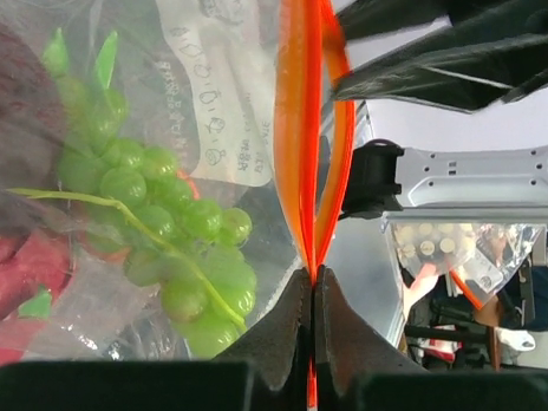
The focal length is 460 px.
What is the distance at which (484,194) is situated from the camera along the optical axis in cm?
50.1

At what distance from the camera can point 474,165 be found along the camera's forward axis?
50.3 centimetres

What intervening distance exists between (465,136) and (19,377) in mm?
865

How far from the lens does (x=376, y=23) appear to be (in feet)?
0.625

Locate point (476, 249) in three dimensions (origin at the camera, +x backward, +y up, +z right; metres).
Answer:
(-0.939, -0.093, 0.427)

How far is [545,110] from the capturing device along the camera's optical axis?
71.3cm

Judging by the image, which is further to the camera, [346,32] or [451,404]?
[346,32]

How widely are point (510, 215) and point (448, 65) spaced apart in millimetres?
398

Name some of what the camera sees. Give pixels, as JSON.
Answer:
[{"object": "orange-red zipper", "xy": [298, 110]}]

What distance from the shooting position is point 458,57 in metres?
0.174

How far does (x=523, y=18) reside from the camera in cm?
15.7

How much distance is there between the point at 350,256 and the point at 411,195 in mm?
289

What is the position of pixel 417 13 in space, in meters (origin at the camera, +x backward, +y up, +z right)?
(-0.195, 0.083, 0.062)

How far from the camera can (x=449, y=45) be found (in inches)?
6.61

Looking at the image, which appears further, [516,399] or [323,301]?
[323,301]

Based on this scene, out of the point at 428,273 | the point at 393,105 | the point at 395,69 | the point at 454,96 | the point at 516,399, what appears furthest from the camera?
the point at 428,273

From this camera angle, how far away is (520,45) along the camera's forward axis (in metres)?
0.159

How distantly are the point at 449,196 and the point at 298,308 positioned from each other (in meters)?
0.464
